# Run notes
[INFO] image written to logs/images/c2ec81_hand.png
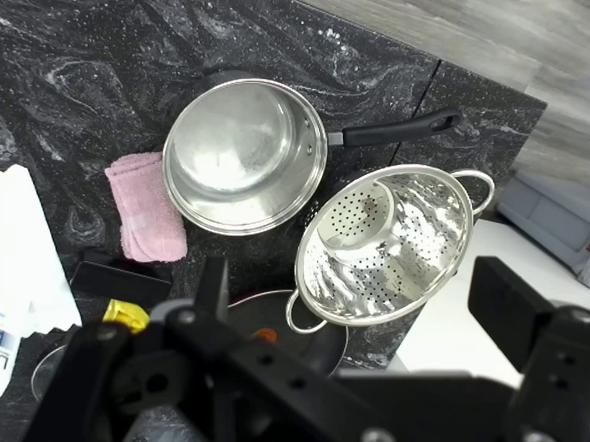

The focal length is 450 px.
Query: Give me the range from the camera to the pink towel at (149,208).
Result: 54.0 centimeters
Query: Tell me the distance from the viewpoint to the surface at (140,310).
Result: 61.8 centimeters
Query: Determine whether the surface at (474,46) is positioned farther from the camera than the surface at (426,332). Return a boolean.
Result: true
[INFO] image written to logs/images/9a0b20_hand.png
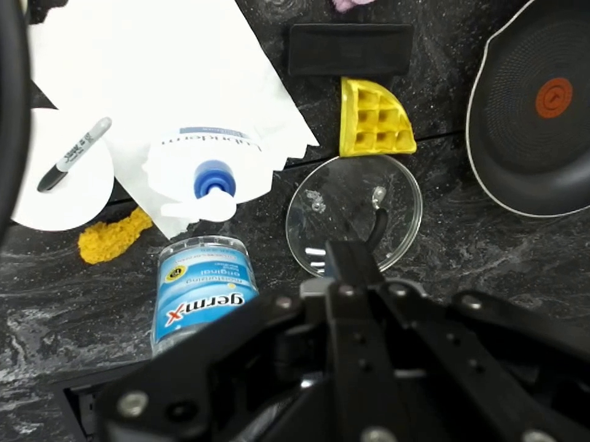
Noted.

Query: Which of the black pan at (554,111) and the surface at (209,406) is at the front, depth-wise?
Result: the surface at (209,406)
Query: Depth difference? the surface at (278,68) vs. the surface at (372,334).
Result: 36.1 centimeters
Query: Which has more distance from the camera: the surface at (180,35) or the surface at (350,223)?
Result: the surface at (350,223)
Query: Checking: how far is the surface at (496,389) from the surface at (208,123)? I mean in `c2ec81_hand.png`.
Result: 48.4 centimeters
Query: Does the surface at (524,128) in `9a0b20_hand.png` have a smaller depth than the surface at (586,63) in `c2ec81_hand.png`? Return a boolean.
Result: true
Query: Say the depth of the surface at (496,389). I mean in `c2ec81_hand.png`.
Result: 9.5 centimeters
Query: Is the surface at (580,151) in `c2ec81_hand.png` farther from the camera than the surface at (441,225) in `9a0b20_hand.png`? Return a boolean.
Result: true
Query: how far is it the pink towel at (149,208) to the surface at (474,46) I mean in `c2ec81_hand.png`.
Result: 170.3 centimeters
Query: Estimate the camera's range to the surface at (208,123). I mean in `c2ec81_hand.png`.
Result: 53.2 centimeters
